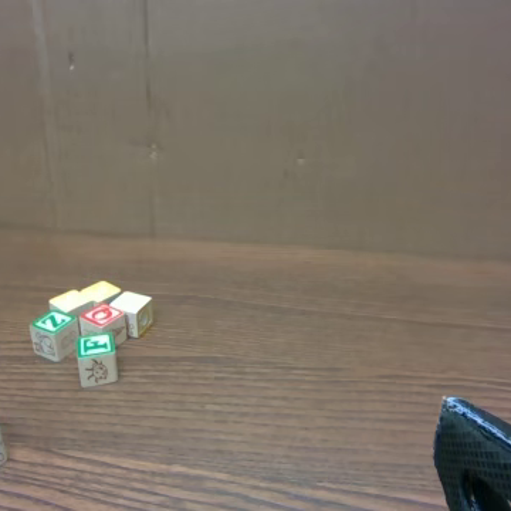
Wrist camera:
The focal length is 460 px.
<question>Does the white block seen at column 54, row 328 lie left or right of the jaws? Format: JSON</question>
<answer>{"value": "left"}</answer>
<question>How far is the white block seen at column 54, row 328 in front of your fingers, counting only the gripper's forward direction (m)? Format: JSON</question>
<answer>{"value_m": 0.261}</answer>
